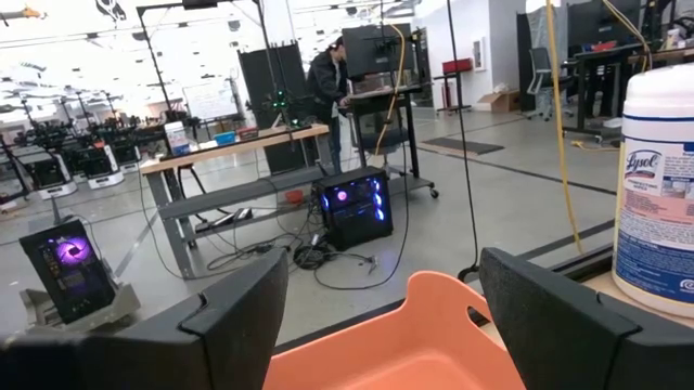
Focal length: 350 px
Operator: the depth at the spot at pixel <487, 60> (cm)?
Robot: 467.7 cm
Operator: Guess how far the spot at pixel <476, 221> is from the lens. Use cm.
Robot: 208.7 cm
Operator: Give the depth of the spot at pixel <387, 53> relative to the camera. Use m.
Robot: 2.130 m
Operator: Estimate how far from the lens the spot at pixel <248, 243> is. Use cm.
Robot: 229.4 cm
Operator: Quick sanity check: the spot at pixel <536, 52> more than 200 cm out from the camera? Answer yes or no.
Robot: yes
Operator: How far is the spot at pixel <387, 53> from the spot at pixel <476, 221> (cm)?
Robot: 114.7 cm
